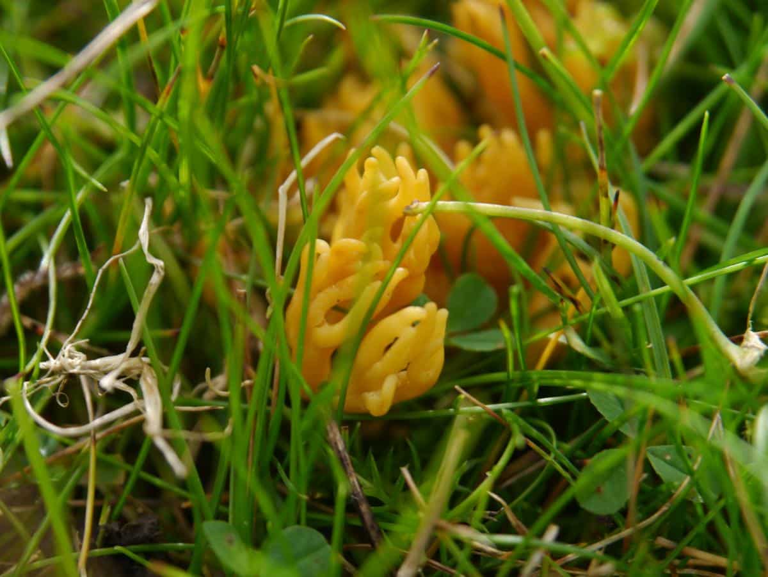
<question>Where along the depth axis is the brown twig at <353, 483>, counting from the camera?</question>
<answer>151 millimetres</answer>
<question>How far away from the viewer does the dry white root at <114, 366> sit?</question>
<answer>156 millimetres</answer>
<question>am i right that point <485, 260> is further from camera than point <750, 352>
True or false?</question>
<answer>true</answer>
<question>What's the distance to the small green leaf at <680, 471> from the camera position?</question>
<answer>152 millimetres</answer>
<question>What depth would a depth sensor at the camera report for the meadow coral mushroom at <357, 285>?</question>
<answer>154 millimetres</answer>
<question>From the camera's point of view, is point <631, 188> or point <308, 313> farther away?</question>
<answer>point <631, 188></answer>
